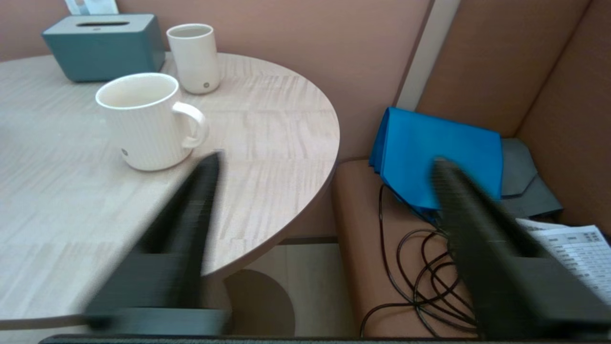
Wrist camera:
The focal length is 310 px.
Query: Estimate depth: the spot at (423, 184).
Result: 694 millimetres from the camera.
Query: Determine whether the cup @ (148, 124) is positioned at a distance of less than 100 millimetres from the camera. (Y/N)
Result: N
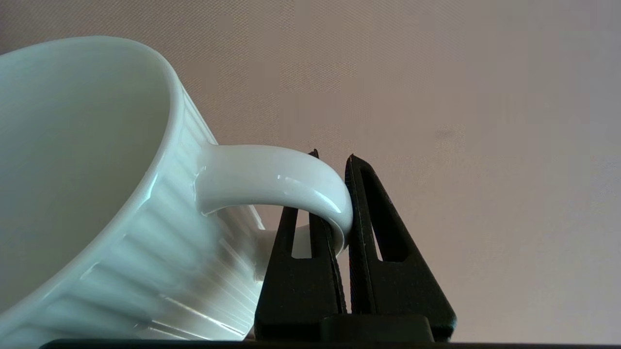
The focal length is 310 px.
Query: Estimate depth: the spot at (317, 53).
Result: 232 millimetres from the camera.
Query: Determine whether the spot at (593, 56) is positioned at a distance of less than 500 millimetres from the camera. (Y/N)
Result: Y
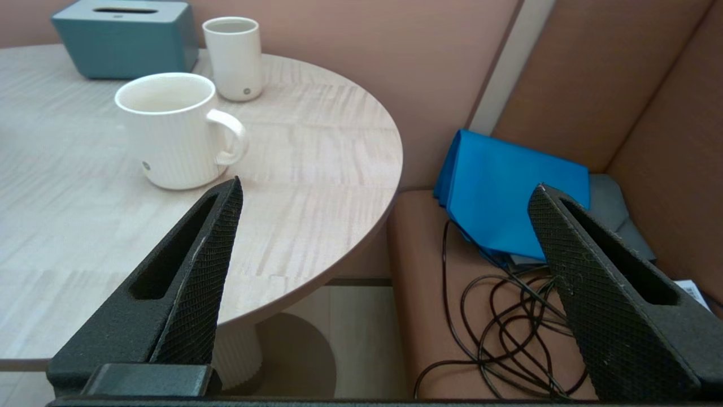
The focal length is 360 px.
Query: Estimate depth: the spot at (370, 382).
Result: 950 millimetres from the camera.
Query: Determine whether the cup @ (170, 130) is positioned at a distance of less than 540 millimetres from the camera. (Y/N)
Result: Y
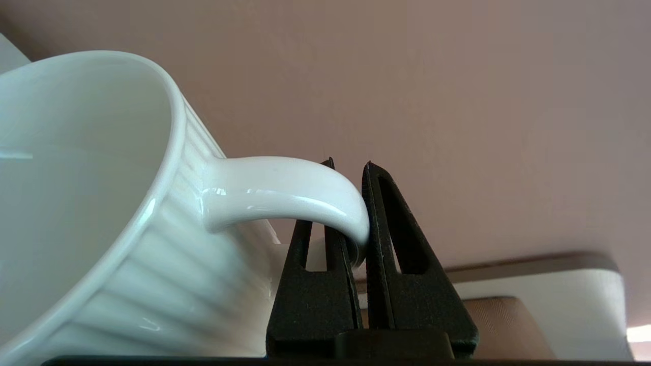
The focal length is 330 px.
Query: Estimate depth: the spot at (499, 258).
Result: 441 millimetres from the camera.
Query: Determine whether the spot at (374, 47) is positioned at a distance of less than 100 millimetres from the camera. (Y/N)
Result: N
